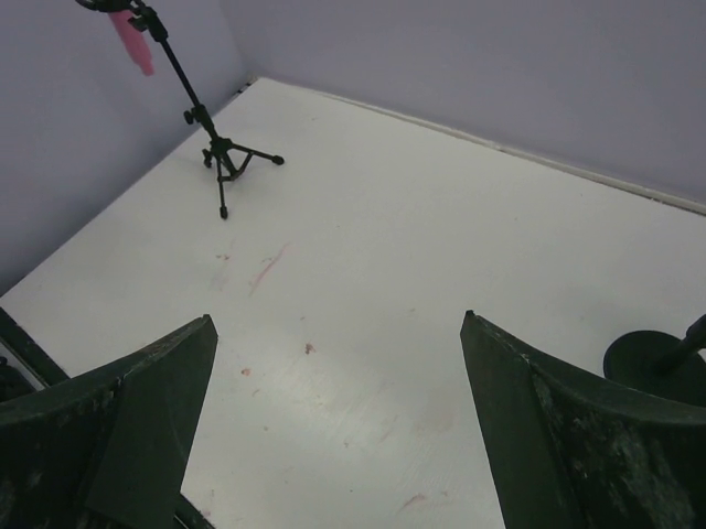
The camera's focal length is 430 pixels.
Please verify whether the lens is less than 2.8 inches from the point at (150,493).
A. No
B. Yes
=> A
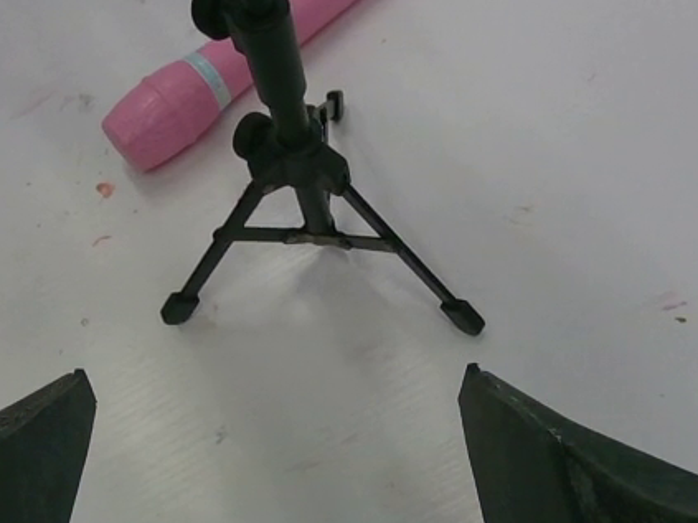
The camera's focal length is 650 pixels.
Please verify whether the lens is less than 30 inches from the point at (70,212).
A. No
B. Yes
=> B
